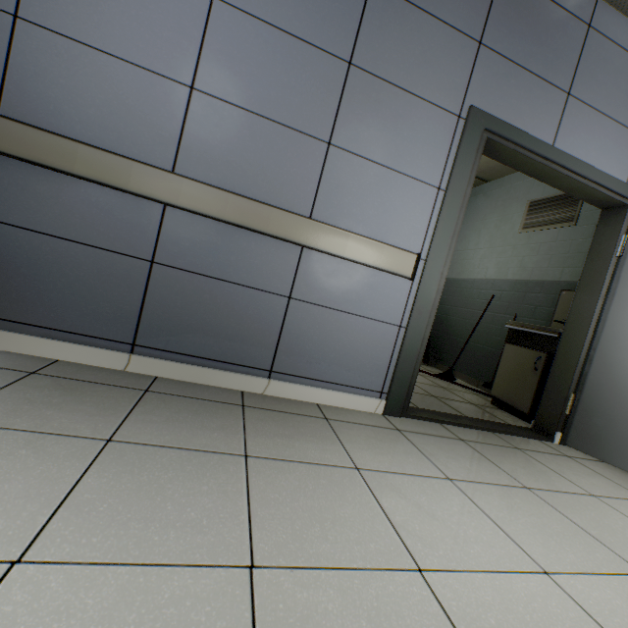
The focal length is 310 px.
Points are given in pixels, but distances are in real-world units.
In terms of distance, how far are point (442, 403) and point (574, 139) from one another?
239cm

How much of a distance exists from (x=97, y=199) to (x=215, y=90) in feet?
2.89

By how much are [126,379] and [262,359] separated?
755 millimetres

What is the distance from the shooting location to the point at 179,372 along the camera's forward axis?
73.8 inches

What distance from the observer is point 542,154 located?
89.7 inches

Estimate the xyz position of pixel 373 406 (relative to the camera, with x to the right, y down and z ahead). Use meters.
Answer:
(0.42, 0.66, 2.22)

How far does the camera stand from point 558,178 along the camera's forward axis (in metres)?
2.45

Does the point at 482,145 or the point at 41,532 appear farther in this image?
the point at 482,145

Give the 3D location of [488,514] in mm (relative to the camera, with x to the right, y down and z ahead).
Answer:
(729, 840, 1314)

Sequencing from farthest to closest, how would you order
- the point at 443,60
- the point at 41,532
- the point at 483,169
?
the point at 483,169, the point at 443,60, the point at 41,532

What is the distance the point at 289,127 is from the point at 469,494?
85.2 inches

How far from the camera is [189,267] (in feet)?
6.02

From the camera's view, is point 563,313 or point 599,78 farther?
point 563,313

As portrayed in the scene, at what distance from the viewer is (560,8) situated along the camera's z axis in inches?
86.7

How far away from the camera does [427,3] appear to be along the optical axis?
6.47ft

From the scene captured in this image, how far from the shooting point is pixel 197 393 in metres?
1.75

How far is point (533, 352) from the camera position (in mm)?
3170

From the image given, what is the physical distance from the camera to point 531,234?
4.30 meters

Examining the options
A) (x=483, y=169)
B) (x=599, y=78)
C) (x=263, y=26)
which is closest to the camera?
(x=263, y=26)

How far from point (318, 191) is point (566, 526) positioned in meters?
2.10

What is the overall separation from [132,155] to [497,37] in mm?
2470

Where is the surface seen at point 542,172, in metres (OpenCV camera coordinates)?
(1.76, -1.10, 2.43)

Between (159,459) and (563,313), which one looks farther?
(563,313)
